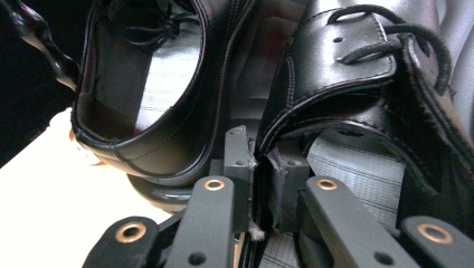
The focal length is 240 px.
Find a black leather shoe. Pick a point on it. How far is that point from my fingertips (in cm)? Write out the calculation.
Where the fingertips would meet: pixel (255, 148), depth ≈ 11.2 cm
Black leather shoe: pixel (162, 153), depth ≈ 13.9 cm
Ahead = object depth - fingertip depth = 13.9 - 11.2 = 2.7 cm
Right of the fingertips ≈ -5.1 cm
Down from the fingertips ≈ 0.5 cm
Total distance = sqrt(ahead^2 + right^2 + down^2) = sqrt(2.7^2 + (-5.1)^2 + 0.5^2) = 5.8 cm
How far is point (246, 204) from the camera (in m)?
0.081
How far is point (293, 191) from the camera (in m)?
0.079
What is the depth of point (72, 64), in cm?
15.1
